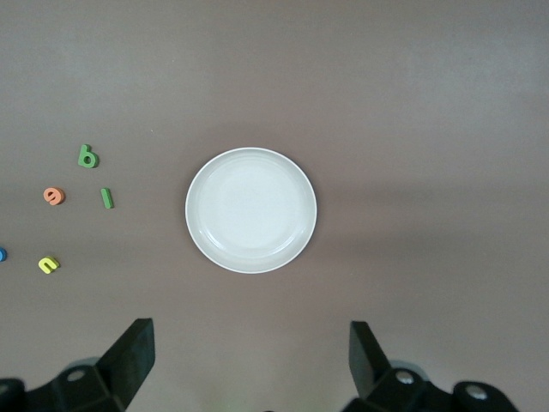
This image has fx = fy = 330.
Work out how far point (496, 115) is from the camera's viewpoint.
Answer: about 50.5 centimetres
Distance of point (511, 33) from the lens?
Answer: about 47.7 centimetres
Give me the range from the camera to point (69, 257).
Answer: about 53.7 centimetres
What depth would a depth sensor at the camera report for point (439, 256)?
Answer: about 55.9 centimetres
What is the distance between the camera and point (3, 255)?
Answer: about 52.5 centimetres
